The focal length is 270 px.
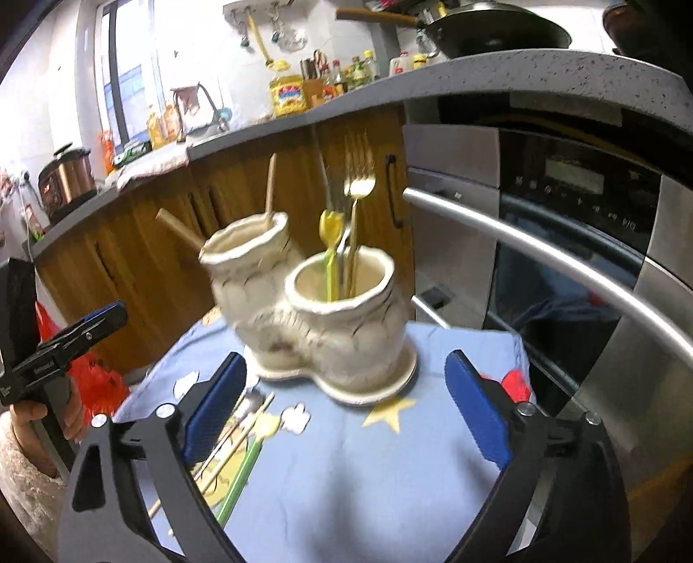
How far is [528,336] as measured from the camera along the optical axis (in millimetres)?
331

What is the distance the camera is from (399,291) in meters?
0.202

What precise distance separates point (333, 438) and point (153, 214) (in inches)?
32.52

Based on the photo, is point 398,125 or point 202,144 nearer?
point 398,125

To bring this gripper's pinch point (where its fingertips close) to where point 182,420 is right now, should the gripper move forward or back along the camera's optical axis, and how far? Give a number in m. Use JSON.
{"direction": "back", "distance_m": 0.064}

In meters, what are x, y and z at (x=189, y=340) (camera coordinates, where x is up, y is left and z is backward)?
(-0.080, 0.222, -0.332)

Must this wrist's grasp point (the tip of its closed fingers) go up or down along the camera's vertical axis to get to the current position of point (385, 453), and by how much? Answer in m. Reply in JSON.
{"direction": "down", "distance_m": 0.100}

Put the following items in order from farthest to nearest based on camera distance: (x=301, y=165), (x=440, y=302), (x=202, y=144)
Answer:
(x=301, y=165)
(x=202, y=144)
(x=440, y=302)

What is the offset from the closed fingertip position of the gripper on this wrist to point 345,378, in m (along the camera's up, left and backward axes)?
(-0.036, 0.000, -0.069)

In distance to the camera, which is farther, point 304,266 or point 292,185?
point 292,185

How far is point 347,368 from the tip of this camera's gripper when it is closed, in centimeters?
6.2

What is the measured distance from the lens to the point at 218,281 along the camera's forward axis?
0.650ft

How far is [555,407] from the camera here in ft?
0.852

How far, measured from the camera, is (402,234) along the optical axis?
53.2 cm

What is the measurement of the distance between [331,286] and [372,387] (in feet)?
0.307

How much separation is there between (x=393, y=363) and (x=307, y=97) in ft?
3.999

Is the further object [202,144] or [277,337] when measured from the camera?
[202,144]

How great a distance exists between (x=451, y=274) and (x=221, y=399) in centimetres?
41.5

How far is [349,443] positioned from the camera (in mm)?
196

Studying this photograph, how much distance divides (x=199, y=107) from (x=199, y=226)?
0.593m

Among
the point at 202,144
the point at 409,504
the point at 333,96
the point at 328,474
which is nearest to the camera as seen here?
the point at 409,504

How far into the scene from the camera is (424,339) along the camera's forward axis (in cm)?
27.0

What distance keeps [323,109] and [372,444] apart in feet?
2.232

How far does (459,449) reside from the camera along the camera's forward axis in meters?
0.169

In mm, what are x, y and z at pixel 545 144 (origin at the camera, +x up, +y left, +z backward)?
(138, -200, -179)

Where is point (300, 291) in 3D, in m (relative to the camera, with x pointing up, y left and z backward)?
(-0.005, 0.033, -0.204)

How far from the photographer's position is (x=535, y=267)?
299mm
